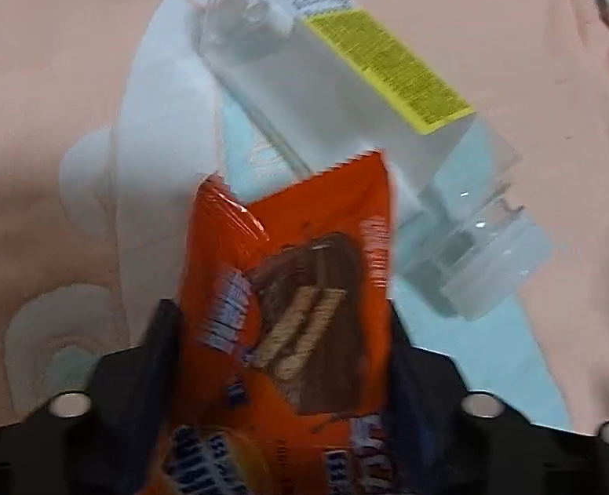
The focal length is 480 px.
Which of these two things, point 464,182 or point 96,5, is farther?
point 96,5

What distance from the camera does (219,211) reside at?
126 mm

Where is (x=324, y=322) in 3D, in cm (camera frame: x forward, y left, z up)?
(10.8, -0.5, -1.7)

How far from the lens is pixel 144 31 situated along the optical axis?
0.667ft

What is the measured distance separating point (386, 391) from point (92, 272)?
100 mm

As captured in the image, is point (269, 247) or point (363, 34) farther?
point (363, 34)

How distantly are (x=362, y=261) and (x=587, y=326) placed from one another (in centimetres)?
13.7

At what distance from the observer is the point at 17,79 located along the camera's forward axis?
168mm

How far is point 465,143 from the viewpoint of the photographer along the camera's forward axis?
0.143 meters

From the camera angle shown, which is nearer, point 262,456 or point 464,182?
point 262,456

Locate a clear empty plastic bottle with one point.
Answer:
(351, 107)

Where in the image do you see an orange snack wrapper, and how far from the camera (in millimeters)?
(297, 374), 103 millimeters

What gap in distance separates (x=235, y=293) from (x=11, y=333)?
2.92 inches

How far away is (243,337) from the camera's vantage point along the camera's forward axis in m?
0.108

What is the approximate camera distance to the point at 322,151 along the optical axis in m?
0.174

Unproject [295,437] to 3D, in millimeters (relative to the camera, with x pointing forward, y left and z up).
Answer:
(97, 1, -40)

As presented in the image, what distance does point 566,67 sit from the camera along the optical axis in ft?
0.986

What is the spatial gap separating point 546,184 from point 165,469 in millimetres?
217

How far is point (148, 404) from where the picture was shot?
0.087m
